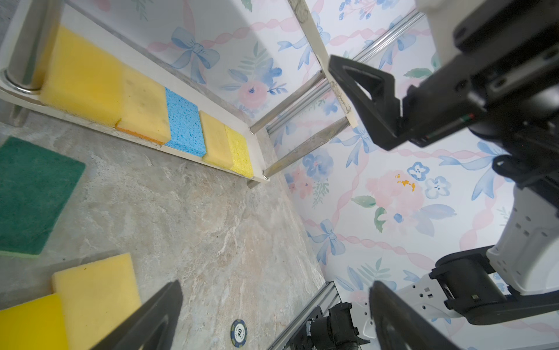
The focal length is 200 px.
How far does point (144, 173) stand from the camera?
354 millimetres

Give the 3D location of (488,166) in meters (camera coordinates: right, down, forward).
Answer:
(0.656, -0.039, 0.600)

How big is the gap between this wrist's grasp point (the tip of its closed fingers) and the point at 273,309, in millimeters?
439

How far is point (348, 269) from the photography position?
78.5 centimetres

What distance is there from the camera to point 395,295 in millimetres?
82

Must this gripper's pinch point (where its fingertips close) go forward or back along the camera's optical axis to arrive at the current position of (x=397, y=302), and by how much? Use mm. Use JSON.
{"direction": "back", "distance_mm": 18}

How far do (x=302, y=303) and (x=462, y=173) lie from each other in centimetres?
63.6

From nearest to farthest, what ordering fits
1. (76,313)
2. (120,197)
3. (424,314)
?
1. (76,313)
2. (120,197)
3. (424,314)

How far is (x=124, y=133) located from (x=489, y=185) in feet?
3.051

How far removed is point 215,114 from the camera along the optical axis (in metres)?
0.507

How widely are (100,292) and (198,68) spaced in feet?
2.020

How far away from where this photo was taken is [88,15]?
0.427 metres

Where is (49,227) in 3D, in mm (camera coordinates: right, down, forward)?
(-252, 49, 218)

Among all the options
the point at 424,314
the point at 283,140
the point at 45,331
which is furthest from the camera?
the point at 283,140

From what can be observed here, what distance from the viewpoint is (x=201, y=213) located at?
0.418m

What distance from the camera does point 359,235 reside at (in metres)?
0.775

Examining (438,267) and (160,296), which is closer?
(160,296)

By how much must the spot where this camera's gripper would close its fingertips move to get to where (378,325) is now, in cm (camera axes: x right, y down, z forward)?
(4.7, 0.9, -0.8)

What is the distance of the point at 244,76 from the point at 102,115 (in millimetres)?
561

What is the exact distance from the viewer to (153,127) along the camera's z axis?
30.5 cm

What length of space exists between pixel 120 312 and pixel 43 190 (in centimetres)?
16.1

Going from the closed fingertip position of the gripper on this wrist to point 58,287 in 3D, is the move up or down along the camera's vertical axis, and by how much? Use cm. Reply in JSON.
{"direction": "down", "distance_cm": 5.4}

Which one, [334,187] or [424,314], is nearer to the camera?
[424,314]

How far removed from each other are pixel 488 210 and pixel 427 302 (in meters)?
0.450

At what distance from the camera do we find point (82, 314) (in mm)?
209

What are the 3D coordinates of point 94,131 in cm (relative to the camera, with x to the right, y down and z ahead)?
(-29.3, -7.3, 31.6)
